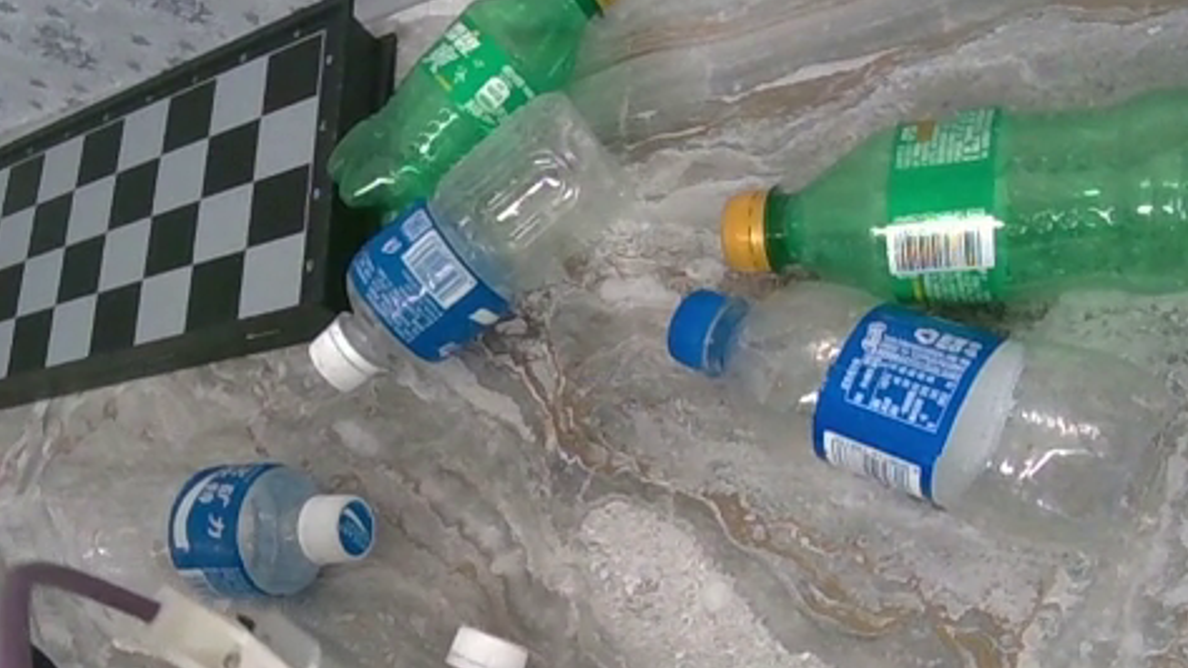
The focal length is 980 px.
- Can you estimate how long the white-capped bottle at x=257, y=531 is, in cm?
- It's 9.6 cm long.
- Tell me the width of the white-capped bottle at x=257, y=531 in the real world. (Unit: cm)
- About 6.0 cm.
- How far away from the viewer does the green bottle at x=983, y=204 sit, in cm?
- I'd estimate 30.1 cm.
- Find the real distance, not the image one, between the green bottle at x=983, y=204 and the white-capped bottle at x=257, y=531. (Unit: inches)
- They're about 12.1 in apart.
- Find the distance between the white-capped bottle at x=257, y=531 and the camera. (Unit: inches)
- The depth is 17.2 in.
